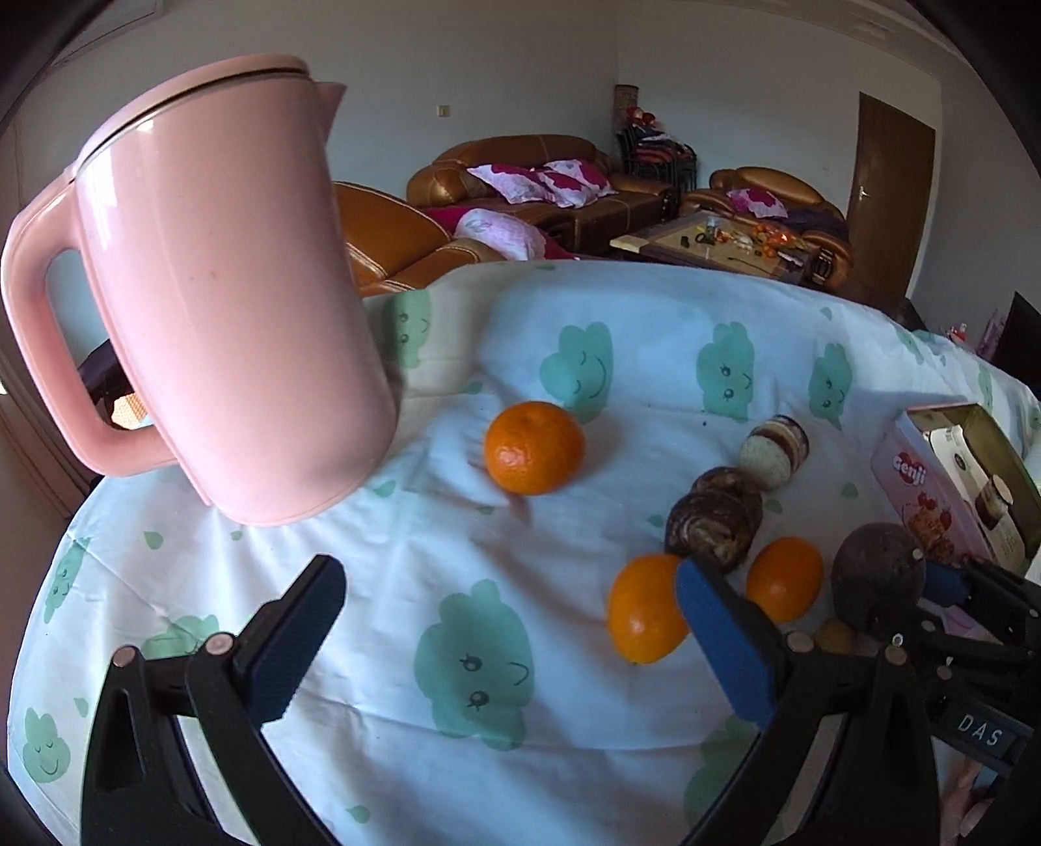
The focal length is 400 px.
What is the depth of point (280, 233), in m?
0.12
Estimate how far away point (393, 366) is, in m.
0.26
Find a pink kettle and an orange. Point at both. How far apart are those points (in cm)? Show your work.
Pink kettle: at (305, 421), depth ≈ 16.6 cm
Orange: at (533, 444), depth ≈ 17.5 cm
Difference across the image ≈ 10.4 cm
Depth difference = 17.5 − 16.6 = 0.9 cm
Distance = √(difference across the image² + depth difference²) = √(10.4² + 0.9²) = 10.4 cm
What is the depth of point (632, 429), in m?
0.22
